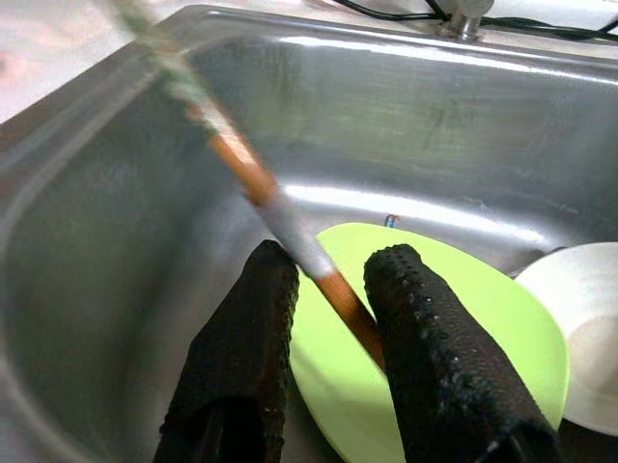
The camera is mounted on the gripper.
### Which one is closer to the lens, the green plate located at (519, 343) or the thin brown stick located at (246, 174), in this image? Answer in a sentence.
Of the green plate located at (519, 343) and the thin brown stick located at (246, 174), the shallower in depth is the thin brown stick.

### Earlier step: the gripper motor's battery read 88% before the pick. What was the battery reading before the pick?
The battery read 88% before the pick.

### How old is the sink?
I can't tell the sink's age from a photo.

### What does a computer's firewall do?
It filters network traffic to block unwanted connections.

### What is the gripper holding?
A brown-and-silver stick

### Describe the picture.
A black two-fingered gripper holds a brown-and-silver stick over a metal sink containing a green plate and a whitish dish.

